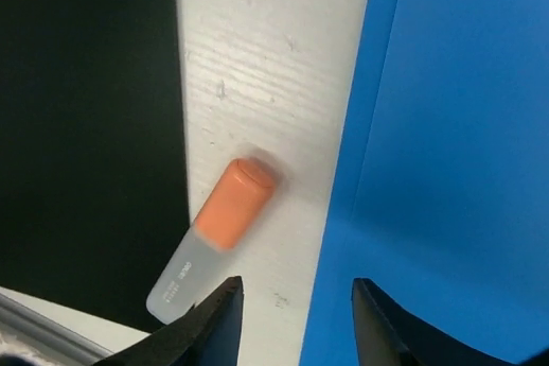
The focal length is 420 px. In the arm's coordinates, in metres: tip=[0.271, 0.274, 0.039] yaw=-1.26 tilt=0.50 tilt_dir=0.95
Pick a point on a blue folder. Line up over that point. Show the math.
Blue folder: pixel (483, 201)
Going straight down, the gripper lands at: (332, 228)
Gap right in the image ≈ 0.062 m
Gap up in the image ≈ 0.022 m
Image right, in the arm's axes = (cos(yaw), sin(yaw)) = (cos(-1.26), sin(-1.26)) = (0.306, -0.952)
Image up, in the arm's axes = (-sin(yaw), cos(yaw)) = (0.952, 0.306)
Move = gap right · image right + gap up · image up = 0.062 · (0.306, -0.952) + 0.022 · (0.952, 0.306) = (0.040, -0.052) m
Target = tip + move = (0.271, 0.274) + (0.040, -0.052) = (0.311, 0.222) m
Length of the move = √(0.040² + (-0.052)²) = 0.066 m
Lined up already (within 0.02 m)? 0.066 ≥ 0.02, so no
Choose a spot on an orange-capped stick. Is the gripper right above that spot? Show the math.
Orange-capped stick: pixel (246, 185)
Going straight down, the gripper lands at: (332, 228)
Gap right in the image ≈ -0.035 m
Gap up in the image ≈ 0.023 m
Image right, in the arm's axes = (cos(yaw), sin(yaw)) = (cos(-1.26), sin(-1.26)) = (0.306, -0.952)
Image up, in the arm's axes = (-sin(yaw), cos(yaw)) = (0.952, 0.306)
Move = gap right · image right + gap up · image up = -0.035 · (0.306, -0.952) + 0.023 · (0.952, 0.306) = (0.011, 0.040) m
Target = tip + move = (0.271, 0.274) + (0.011, 0.040) = (0.282, 0.314) m
Length of the move = √(0.011² + 0.040²) = 0.041 m
Lined up (within 0.02 m)? 0.041 ≥ 0.02, so no
